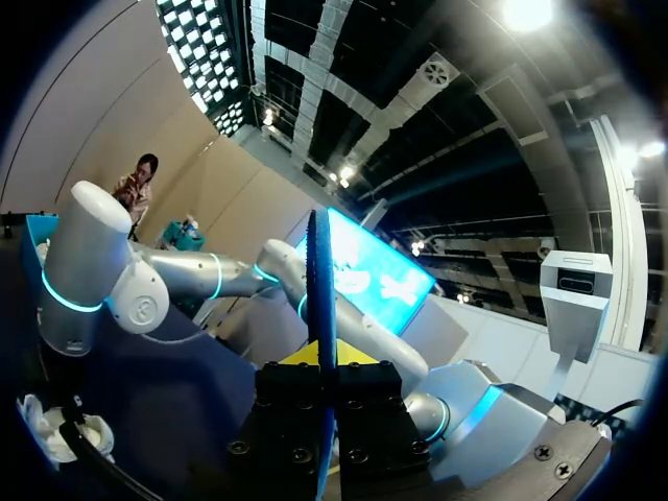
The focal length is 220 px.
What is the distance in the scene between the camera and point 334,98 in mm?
4629

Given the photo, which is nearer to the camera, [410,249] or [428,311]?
[428,311]

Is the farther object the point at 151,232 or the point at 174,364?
the point at 151,232

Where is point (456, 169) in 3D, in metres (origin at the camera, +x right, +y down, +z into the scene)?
(2.935, -2.024, 4.327)

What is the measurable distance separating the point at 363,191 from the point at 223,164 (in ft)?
20.18

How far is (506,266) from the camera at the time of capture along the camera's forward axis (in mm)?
5120

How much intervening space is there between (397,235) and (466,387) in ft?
27.09

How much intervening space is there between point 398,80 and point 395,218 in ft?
16.85

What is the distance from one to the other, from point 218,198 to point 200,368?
6.341 feet

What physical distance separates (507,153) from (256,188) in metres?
4.52

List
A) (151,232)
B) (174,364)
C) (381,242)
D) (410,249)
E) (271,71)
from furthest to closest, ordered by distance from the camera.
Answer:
(410,249)
(271,71)
(151,232)
(381,242)
(174,364)

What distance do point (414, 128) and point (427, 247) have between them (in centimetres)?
460.0

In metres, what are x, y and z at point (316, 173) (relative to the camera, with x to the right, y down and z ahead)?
(-0.584, -3.139, 8.078)

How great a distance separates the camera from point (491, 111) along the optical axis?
2.56 m

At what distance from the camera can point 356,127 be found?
5201mm

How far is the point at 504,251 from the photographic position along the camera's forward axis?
481.0 centimetres

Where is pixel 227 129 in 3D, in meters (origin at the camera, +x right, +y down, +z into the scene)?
(-4.004, -4.792, 6.751)

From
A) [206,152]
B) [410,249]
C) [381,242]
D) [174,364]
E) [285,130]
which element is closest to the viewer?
[174,364]

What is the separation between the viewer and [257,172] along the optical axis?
7.184 ft

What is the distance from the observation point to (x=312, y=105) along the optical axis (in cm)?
513.7

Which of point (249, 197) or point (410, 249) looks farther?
point (410, 249)

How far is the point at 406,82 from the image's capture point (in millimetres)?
3051

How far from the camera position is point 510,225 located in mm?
4129
